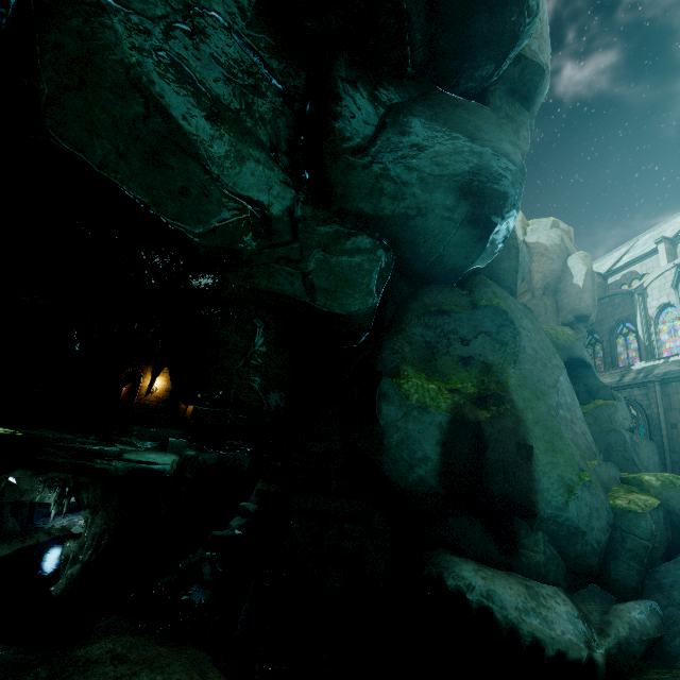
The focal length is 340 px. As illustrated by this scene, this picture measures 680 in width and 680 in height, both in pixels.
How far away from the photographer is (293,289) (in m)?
6.31

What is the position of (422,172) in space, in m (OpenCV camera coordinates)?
(1.52, -3.09, 6.29)

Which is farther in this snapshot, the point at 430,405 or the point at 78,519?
the point at 78,519

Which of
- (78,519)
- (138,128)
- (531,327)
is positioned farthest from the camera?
(78,519)

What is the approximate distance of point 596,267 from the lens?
125 ft

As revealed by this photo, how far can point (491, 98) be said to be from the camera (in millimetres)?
8133

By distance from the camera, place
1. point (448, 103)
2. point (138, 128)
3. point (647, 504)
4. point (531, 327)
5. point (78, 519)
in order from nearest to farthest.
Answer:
point (138, 128) → point (647, 504) → point (448, 103) → point (531, 327) → point (78, 519)

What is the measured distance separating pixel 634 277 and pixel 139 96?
37907 millimetres

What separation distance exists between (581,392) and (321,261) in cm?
767

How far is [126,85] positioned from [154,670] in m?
7.18

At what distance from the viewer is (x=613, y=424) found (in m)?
8.00

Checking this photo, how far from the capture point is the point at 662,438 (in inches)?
714

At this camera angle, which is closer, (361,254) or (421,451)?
(421,451)

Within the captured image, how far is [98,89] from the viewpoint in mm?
4246

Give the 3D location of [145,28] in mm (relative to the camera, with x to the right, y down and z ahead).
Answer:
(-2549, -4077, 4445)

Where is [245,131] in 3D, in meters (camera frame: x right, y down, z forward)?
(-1.55, -3.43, 5.59)

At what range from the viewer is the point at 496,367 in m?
6.72

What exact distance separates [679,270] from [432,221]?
2024cm

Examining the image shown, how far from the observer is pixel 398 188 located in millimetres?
6273

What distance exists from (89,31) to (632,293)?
32502 millimetres

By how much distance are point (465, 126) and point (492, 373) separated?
15.9ft

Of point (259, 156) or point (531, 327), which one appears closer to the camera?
point (259, 156)

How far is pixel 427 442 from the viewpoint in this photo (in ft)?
17.8
